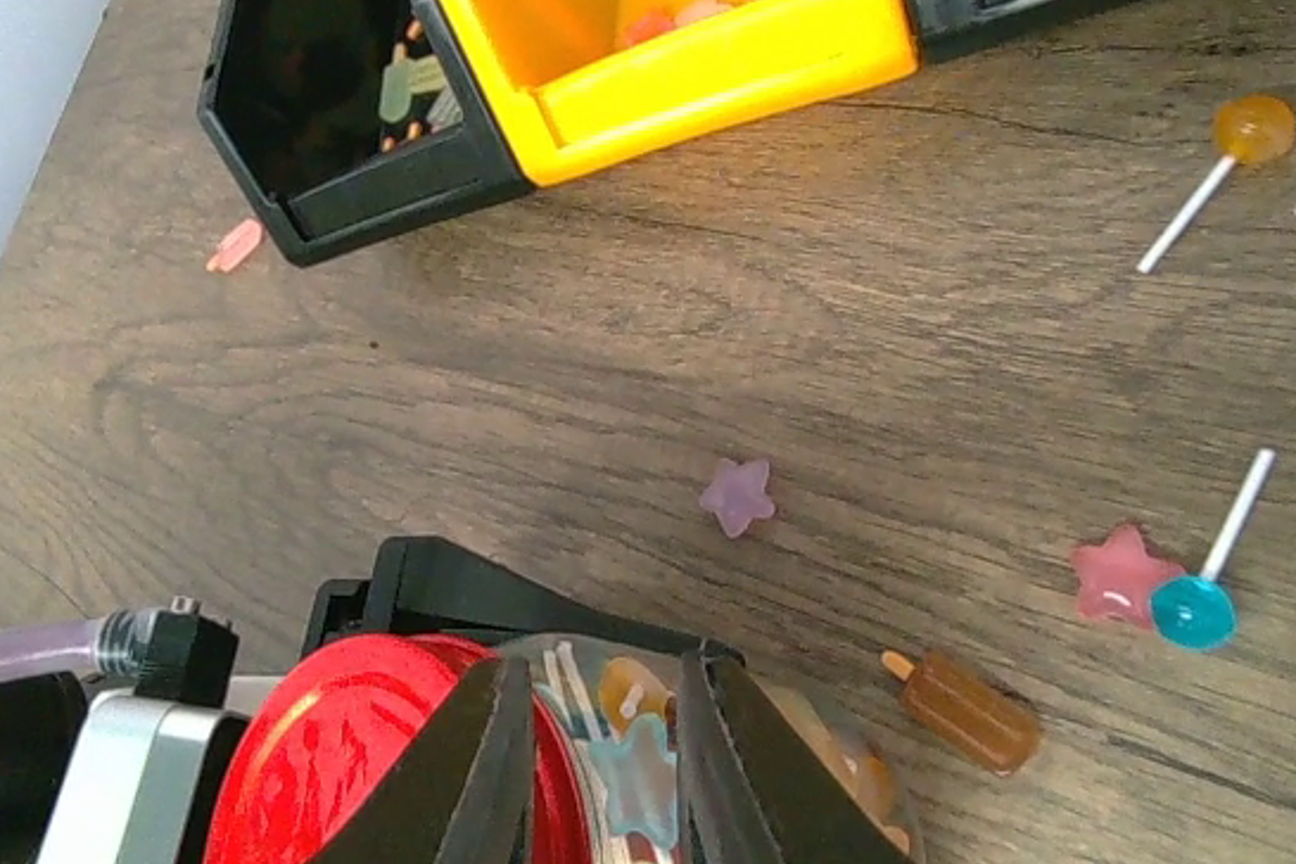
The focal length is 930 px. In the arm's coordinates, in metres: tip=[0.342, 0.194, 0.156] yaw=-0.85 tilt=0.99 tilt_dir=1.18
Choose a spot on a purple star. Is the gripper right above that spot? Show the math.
Purple star: at (737, 497)
Spot straight below the gripper: (959, 748)
Error right in the picture ≈ -0.048 m
Error up in the picture ≈ 0.063 m
Picture right, in the arm's axes = (cos(yaw), sin(yaw)) = (cos(-0.85), sin(-0.85)) = (0.660, -0.751)
Picture up, in the arm's axes = (-sin(yaw), cos(yaw)) = (0.751, 0.660)
Move = error right × picture right + error up × picture up = -0.048 × (0.660, -0.751) + 0.063 × (0.751, 0.660) = (0.016, 0.078) m
Goal = tip + move = (0.342, 0.194) + (0.016, 0.078) = (0.358, 0.272) m
Distance to move = √(0.016² + 0.078²) = 0.080 m
Lined up (within 0.02 m)? 0.080 ≥ 0.02, so no
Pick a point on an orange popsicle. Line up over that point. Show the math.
Orange popsicle: at (967, 710)
Spot straight below the gripper: (959, 748)
Error right in the picture ≈ 0.003 m
Error up in the picture ≈ 0.007 m
Picture right, in the arm's axes = (cos(yaw), sin(yaw)) = (cos(-0.85), sin(-0.85)) = (0.660, -0.751)
Picture up, in the arm's axes = (-sin(yaw), cos(yaw)) = (0.751, 0.660)
Move = error right × picture right + error up × picture up = 0.003 × (0.660, -0.751) + 0.007 × (0.751, 0.660) = (0.007, 0.002) m
Goal = tip + move = (0.342, 0.194) + (0.007, 0.002) = (0.349, 0.196) m
Distance to move = √(0.007² + 0.002²) = 0.007 m
Lined up before the move (within 0.02 m)? 0.007 < 0.02, so yes
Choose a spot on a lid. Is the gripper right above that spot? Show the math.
Lid: at (342, 782)
Spot straight below the gripper: (959, 748)
Error right in the picture ≈ -0.046 m
Error up in the picture ≈ -0.008 m
Picture right, in the arm's axes = (cos(yaw), sin(yaw)) = (cos(-0.85), sin(-0.85)) = (0.660, -0.751)
Picture up, in the arm's axes = (-sin(yaw), cos(yaw)) = (0.751, 0.660)
Move = error right × picture right + error up × picture up = -0.046 × (0.660, -0.751) + (-0.008) × (0.751, 0.660) = (-0.036, 0.029) m
Goal = tip + move = (0.342, 0.194) + (-0.036, 0.029) = (0.306, 0.223) m
Distance to move = √((-0.036)² + 0.029²) = 0.046 m
Lined up (within 0.02 m)? 0.046 ≥ 0.02, so no
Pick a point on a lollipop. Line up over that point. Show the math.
Lollipop: at (1252, 129)
Spot straight below the gripper: (959, 748)
Error right in the picture ≈ 0.082 m
Error up in the picture ≈ 0.120 m
Picture right, in the arm's axes = (cos(yaw), sin(yaw)) = (cos(-0.85), sin(-0.85)) = (0.660, -0.751)
Picture up, in the arm's axes = (-sin(yaw), cos(yaw)) = (0.751, 0.660)
Move = error right × picture right + error up × picture up = 0.082 × (0.660, -0.751) + 0.120 × (0.751, 0.660) = (0.144, 0.018) m
Goal = tip + move = (0.342, 0.194) + (0.144, 0.018) = (0.486, 0.212) m
Distance to move = √(0.144² + 0.018²) = 0.145 m
Lined up before the move (within 0.02 m)? 0.145 ≥ 0.02, so no
